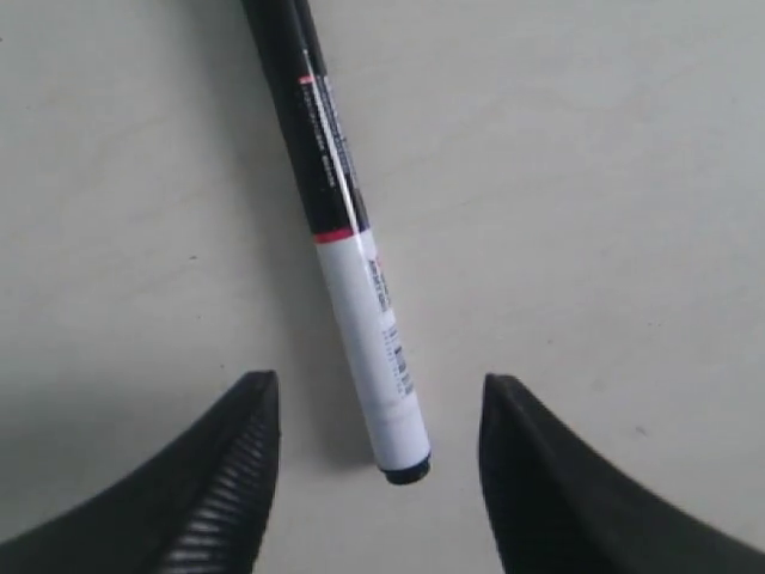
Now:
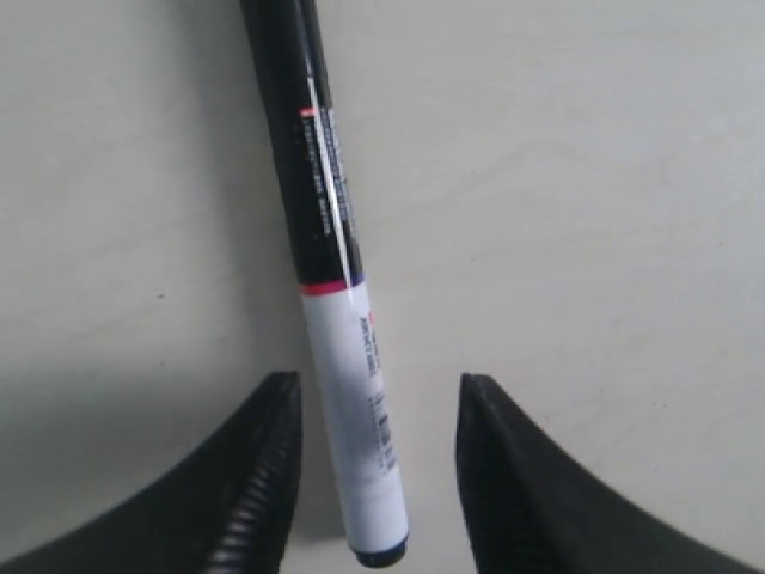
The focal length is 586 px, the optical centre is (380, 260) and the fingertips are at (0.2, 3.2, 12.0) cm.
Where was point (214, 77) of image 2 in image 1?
[220, 55]
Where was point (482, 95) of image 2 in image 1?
[467, 50]
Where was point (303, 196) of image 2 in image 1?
[307, 155]
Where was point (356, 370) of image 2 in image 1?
[369, 307]
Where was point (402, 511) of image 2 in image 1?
[422, 431]
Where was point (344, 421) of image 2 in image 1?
[363, 353]
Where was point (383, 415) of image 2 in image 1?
[397, 346]
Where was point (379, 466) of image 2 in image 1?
[398, 391]
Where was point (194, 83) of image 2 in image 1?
[202, 63]
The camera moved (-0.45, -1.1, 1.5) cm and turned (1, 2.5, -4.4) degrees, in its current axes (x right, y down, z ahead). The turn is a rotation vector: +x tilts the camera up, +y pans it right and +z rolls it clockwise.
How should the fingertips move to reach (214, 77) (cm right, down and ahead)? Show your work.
Same point in image 1: (220, 55)
Lens distortion: small
Corrected for the turn = (220, 55) rotated by (-1, -2.5, 4.4) degrees = (209, 51)
Shift in y = 51 − 77 = -26 px
Pixels from centre = 51 − 260 = -209 px
Depth = (focal length × move down − pixels from centre × move ahead) ÷ shift = (586 × (-1.1) − (-209) × 1.5) ÷ (-26) = (-644.6 − (-313.5)) ÷ (-26) = -331.1 ÷ (-26) = 12.7 cm
Right of the camera = (x − centre x) × depth ÷ focal length = (214 − 380) × 12.7 ÷ 586 = -3.6 cm
Down from the camera = (y − centre y) × depth ÷ focal length = (77 − 260) × 12.7 ÷ 586 = -4.0 cm
Offset = (right, down, depth) − fingertips = (-3.6, -4.0, 12.7) − (0.2, 3.2, 12.0) = (-3.8, -7.2, 0.7) cm
Is that point where the fingertips would close? no
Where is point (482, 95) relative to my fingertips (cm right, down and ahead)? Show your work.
Same point in image 1: (467, 50)
Lens distortion: small
Corrected for the turn = (467, 50) rotated by (-1, -2.5, 4.4) degrees = (456, 69)
Shift in x = 456 − 482 = -26 px
Pixels from centre = 456 − 380 = 76 px
Depth = (focal length × move right − pixels from centre × move ahead) ÷ shift = (586 × (-0.45) − 76 × 1.5) ÷ (-26) = (-263.7 − 114) ÷ (-26) = -377.7 ÷ (-26) = 14.5 cm
Right of the camera = (x − centre x) × depth ÷ focal length = (482 − 380) × 14.5 ÷ 586 = 2.5 cm
Down from the camera = (y − centre y) × depth ÷ focal length = (95 − 260) × 14.5 ÷ 586 = -4.1 cm
Offset = (right, down, depth) − fingertips = (2.5, -4.1, 14.5) − (0.2, 3.2, 12.0) = (2.3, -7.3, 2.5) cm
Is that point where the fingertips would close? no
